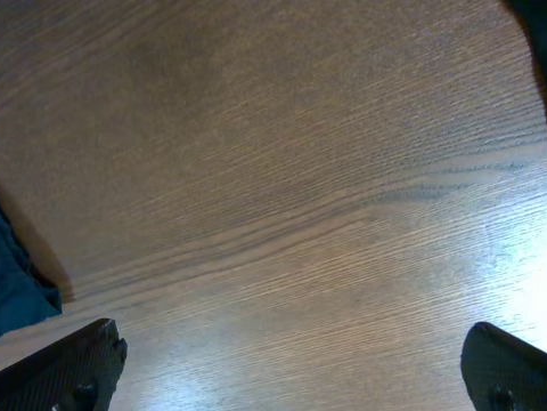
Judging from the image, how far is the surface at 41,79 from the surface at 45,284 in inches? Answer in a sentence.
The distance from the surface at 41,79 to the surface at 45,284 is 6.6 inches.
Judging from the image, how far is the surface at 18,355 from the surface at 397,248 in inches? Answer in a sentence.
The distance from the surface at 18,355 to the surface at 397,248 is 14.0 inches.
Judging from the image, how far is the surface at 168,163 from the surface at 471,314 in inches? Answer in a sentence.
The distance from the surface at 168,163 to the surface at 471,314 is 9.4 inches.
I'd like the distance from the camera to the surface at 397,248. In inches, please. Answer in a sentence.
The distance between the camera and the surface at 397,248 comes out to 9.8 inches.
